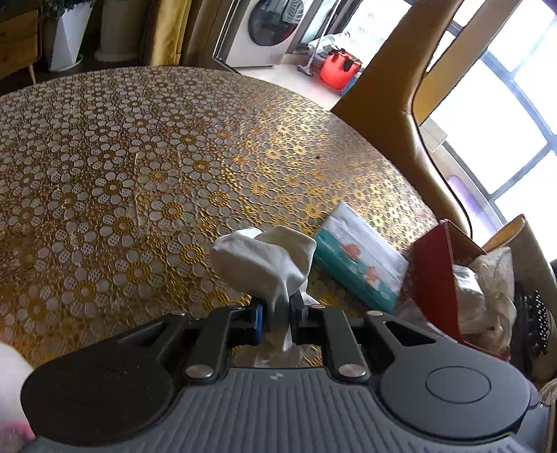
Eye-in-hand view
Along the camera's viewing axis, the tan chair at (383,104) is 633 mm out.
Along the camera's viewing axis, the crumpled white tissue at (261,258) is 131 mm out.
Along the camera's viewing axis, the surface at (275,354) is 137 mm out.
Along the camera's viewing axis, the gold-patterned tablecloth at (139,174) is 236 mm out.
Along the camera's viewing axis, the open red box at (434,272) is 288 mm out.
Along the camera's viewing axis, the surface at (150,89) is 312 mm out.
